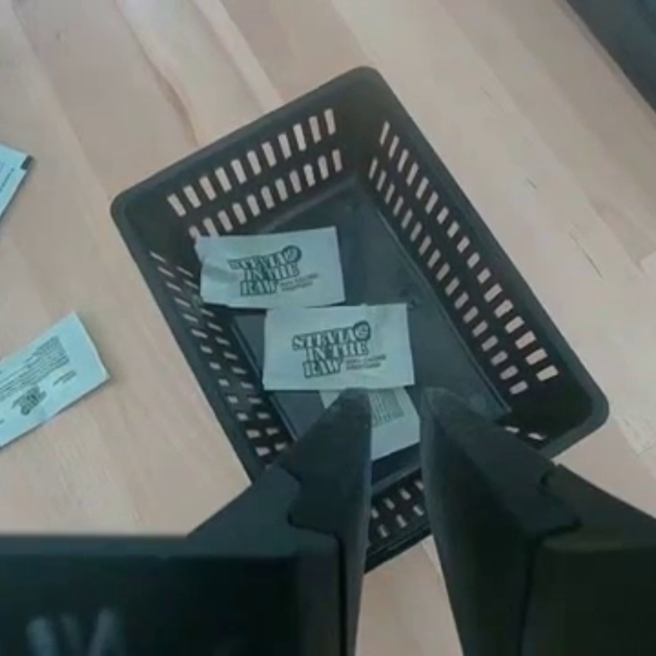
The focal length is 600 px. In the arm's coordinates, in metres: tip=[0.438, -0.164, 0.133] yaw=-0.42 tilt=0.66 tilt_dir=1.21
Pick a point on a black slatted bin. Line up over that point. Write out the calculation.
Black slatted bin: pixel (334, 163)
Spot straight below the gripper: (371, 473)
Offset right in the picture ≈ -0.014 m
Offset up in the picture ≈ 0.129 m
Picture right, in the arm's axes = (cos(yaw), sin(yaw)) = (cos(-0.42), sin(-0.42)) = (0.913, -0.408)
Picture up, in the arm's axes = (-sin(yaw), cos(yaw)) = (0.408, 0.913)
Move = offset right × picture right + offset up × picture up = -0.014 × (0.913, -0.408) + 0.129 × (0.408, 0.913) = (0.040, 0.123) m
Target = tip + move = (0.438, -0.164) + (0.040, 0.123) = (0.478, -0.041) m
Length of the move = √(0.040² + 0.123²) = 0.129 m
Lined up before the move (within 0.02 m)? 0.129 ≥ 0.02, so no
